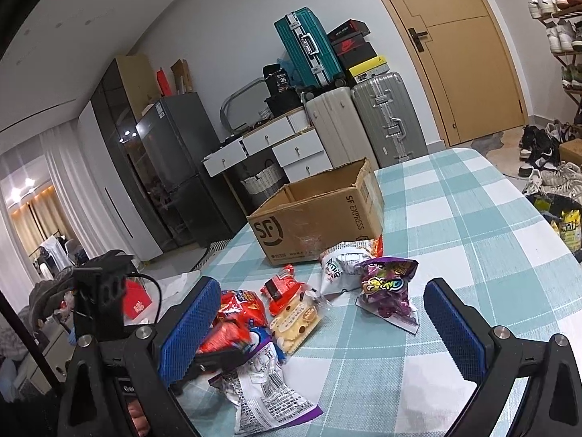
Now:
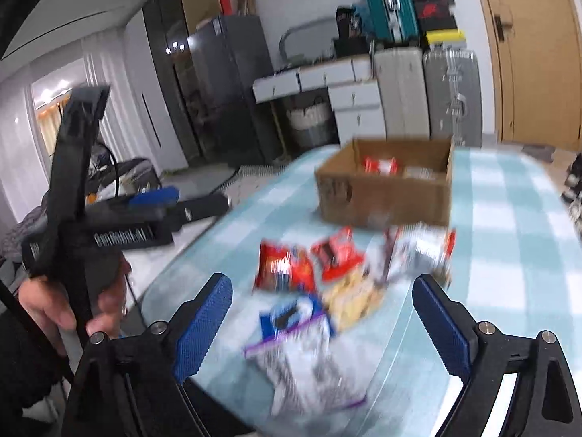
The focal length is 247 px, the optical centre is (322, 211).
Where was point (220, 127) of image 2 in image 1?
[183, 209]
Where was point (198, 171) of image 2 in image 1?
[172, 256]
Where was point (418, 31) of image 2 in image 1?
[341, 69]
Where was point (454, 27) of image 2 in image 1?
[373, 55]
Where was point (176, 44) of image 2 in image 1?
[127, 133]
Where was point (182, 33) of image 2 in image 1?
[130, 121]
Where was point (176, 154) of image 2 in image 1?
[149, 243]
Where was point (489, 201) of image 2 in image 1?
[423, 198]
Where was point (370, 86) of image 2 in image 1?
[309, 134]
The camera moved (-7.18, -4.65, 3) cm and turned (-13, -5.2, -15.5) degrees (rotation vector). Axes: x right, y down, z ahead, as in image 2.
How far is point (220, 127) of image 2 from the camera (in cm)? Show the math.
In image 1: (183, 209)
Lens distortion: too large to triangulate
Estimated depth ≈ 239.7 cm
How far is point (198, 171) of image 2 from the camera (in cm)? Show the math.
In image 1: (172, 256)
Lens distortion: too large to triangulate
Estimated depth ≈ 289.8 cm
